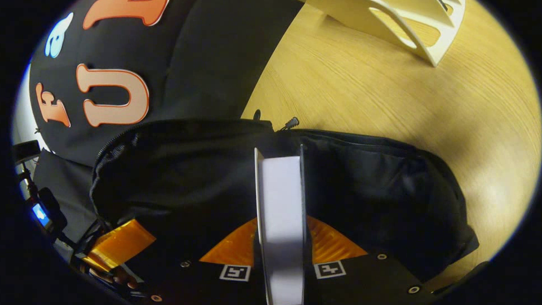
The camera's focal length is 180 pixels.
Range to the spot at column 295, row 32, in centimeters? 41.1 cm
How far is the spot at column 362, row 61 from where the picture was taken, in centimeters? 23.4 cm
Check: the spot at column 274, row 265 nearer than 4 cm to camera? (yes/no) no
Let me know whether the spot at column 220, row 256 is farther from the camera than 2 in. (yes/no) yes
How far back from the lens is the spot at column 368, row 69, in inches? 8.9 in
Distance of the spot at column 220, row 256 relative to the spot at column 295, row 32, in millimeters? 578 mm
